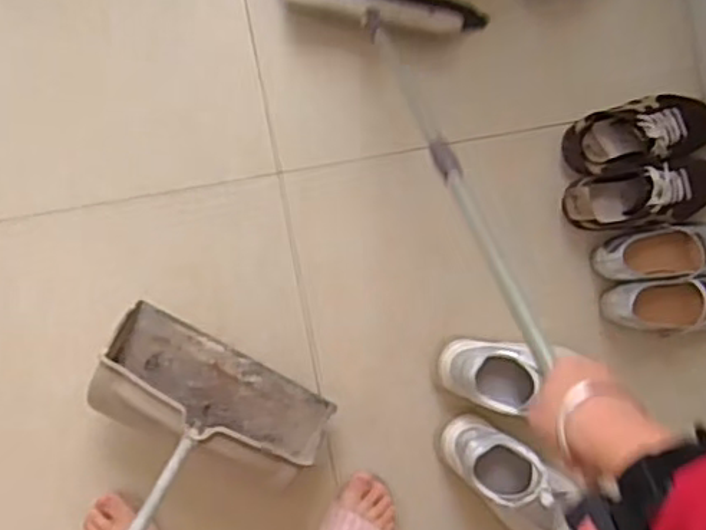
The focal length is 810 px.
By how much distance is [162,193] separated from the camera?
46.26 inches

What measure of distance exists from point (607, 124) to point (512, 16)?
0.22m

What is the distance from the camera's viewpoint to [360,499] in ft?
3.86

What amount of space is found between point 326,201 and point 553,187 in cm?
34.5

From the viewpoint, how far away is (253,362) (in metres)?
1.12

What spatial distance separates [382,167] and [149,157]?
1.096 feet

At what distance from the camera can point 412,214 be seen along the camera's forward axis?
1220 millimetres

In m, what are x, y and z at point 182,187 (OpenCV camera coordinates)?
(-0.240, -0.112, 1.174)

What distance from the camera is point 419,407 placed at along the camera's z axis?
3.949ft

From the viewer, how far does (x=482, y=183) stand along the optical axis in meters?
1.22

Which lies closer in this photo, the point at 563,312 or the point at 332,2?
the point at 332,2

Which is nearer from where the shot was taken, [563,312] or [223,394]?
[223,394]

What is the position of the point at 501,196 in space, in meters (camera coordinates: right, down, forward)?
(0.229, -0.106, 1.223)

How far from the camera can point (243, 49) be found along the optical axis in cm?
118.1

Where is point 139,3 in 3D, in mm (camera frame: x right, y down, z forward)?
(-303, -375, 1171)

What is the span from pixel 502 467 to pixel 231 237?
0.50m

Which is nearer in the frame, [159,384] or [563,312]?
[159,384]

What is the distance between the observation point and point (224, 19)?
3.860 ft

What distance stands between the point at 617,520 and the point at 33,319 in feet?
2.99

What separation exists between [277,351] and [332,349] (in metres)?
0.08

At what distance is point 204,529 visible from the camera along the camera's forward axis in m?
1.25
